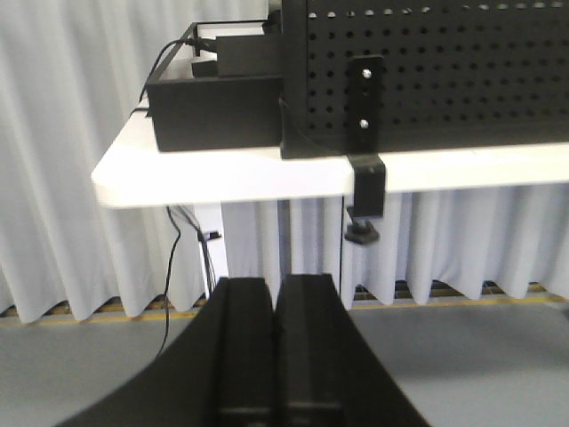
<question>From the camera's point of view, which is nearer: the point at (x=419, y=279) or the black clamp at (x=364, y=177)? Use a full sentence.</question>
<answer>When the point at (x=419, y=279) and the black clamp at (x=364, y=177) are compared by distance to the camera, the closer is the black clamp at (x=364, y=177).</answer>
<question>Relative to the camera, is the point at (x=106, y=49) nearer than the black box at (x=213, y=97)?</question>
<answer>No.</answer>
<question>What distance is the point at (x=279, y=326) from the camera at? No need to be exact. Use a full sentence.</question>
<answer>The photo places the point at (x=279, y=326) at a depth of 9 centimeters.</answer>
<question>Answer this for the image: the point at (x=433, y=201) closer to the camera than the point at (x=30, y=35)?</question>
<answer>No.</answer>
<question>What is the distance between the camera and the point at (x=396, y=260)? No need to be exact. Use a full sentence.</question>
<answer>Looking through the camera, the point at (x=396, y=260) is about 130 centimeters away.</answer>
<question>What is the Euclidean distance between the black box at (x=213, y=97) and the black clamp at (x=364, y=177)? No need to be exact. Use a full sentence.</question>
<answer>The 3D distance between the black box at (x=213, y=97) and the black clamp at (x=364, y=177) comes to 16 centimeters.</answer>
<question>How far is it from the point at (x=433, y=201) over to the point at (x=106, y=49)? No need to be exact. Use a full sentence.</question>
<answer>The 3D distance between the point at (x=433, y=201) and the point at (x=106, y=49) comes to 94 centimeters.</answer>
